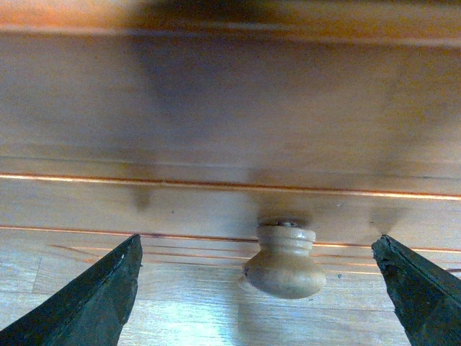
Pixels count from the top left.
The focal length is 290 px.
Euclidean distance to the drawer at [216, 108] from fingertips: 68 mm
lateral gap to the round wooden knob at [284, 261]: right by 8 mm
